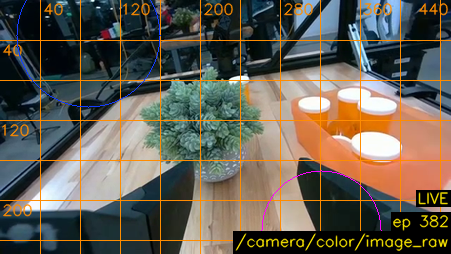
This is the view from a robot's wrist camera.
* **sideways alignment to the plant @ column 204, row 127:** 1.4in to the left
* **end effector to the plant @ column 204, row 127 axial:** 5.6in
